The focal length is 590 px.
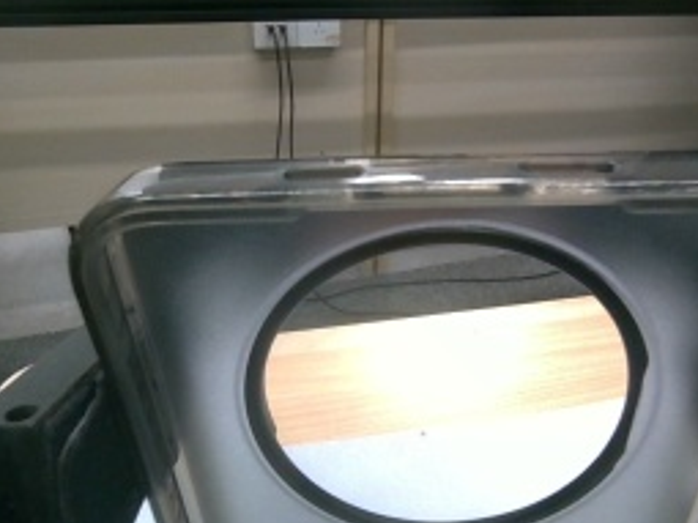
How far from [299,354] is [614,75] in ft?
4.480

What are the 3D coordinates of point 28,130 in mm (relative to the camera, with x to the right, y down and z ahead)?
(-615, -252, 1169)

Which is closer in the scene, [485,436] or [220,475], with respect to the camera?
[220,475]

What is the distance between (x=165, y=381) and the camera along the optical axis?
0.071 meters

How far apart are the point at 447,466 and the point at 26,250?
1838 millimetres

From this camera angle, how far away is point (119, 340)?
67 millimetres

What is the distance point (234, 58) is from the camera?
1.185 m

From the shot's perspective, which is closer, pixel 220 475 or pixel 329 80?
pixel 220 475

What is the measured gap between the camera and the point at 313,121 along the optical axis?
1.290m

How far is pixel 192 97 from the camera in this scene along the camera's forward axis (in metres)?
1.206

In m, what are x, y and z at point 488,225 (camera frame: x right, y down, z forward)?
(0.015, -0.004, 0.064)

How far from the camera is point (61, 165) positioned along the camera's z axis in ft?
3.989

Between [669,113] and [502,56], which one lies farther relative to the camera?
[669,113]

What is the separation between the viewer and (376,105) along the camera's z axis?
51.40 inches

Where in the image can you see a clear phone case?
(453, 406)

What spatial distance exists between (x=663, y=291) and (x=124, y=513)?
70mm

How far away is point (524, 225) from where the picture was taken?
6.3 cm

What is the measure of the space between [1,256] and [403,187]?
1.959 meters
